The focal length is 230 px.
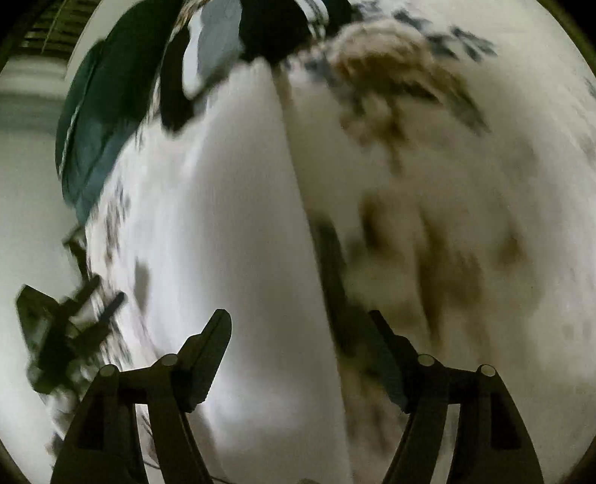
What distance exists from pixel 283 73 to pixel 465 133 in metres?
0.176

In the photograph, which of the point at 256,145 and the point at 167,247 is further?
the point at 167,247

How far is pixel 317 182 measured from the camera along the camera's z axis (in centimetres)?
17.0

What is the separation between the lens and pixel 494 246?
109 millimetres

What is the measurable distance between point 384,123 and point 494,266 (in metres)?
0.125

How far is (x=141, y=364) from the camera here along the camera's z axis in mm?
330

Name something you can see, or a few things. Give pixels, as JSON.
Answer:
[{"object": "dark green cloth", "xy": [98, 121]}]

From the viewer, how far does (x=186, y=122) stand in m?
0.262

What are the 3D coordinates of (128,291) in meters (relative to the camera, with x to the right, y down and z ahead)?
(-0.323, 0.090, 0.345)

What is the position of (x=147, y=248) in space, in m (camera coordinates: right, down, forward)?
(-0.230, 0.008, 0.299)

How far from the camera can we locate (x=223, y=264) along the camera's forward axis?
218mm

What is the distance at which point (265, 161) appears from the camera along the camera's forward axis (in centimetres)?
19.3

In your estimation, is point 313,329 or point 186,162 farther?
point 186,162

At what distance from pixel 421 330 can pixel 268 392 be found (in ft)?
0.530

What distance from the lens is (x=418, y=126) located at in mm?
133

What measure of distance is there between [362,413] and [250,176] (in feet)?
0.734

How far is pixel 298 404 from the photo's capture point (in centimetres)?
17.7

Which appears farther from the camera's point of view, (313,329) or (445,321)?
(313,329)
